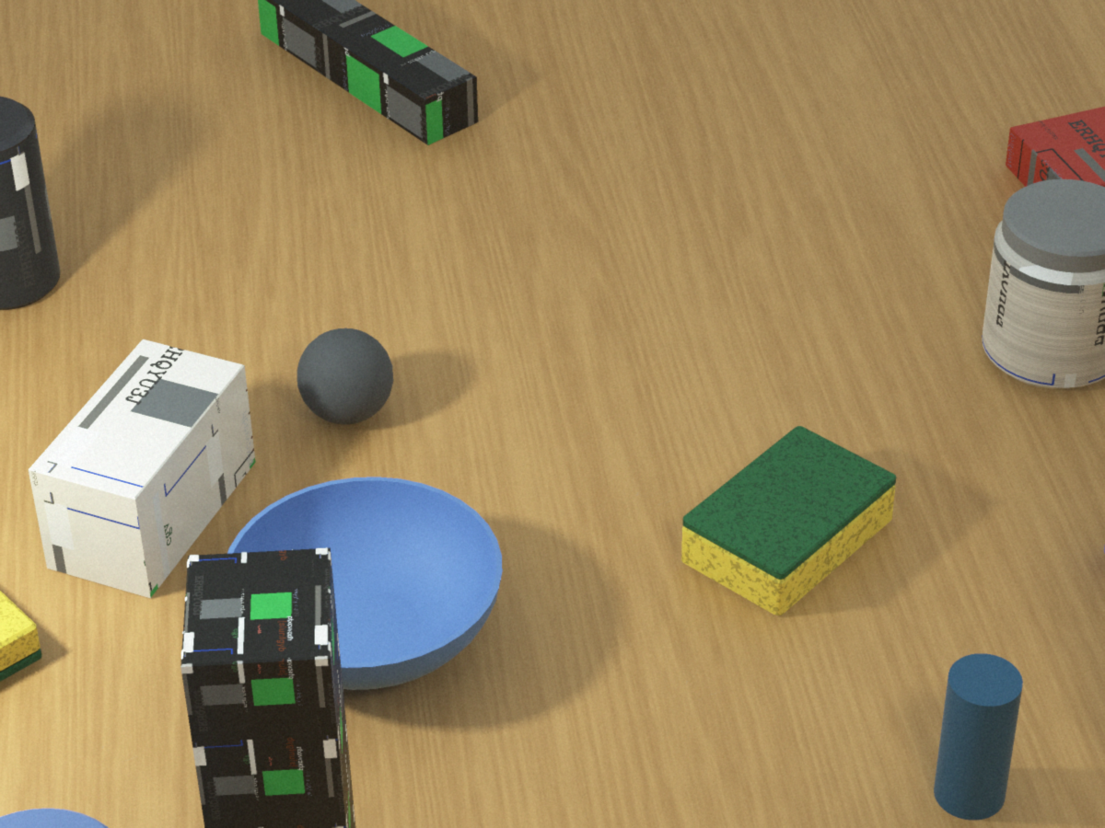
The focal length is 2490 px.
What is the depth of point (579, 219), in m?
1.633
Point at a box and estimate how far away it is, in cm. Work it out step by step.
Position in the image: (144, 467)
Edge pixels: (60, 572), (223, 360)
Size in the image = sqrt((223 - 60)^2 + (572 - 360)^2) = 267 px
Actual size: about 14.9 cm
Depth = focal length * actual size / size in the image = 2490 * 14.9 / 267 = 139.0 cm
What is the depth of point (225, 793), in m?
1.099
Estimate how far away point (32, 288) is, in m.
1.556
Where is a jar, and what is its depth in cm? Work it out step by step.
Position in the image: (1049, 286)
Edge pixels: (1043, 181), (1043, 387)
Size in the image = 387 - 181 = 206 px
Actual size: about 12.2 cm
Depth = focal length * actual size / size in the image = 2490 * 12.2 / 206 = 147.5 cm
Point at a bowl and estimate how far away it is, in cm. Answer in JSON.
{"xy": [390, 570], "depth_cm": 136.2}
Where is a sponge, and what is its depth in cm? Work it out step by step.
Position in the image: (787, 519)
Edge pixels: (745, 467), (833, 570)
Size in the image = sqrt((833 - 745)^2 + (570 - 467)^2) = 135 px
Actual size: about 7.6 cm
Depth = focal length * actual size / size in the image = 2490 * 7.6 / 135 = 140.2 cm
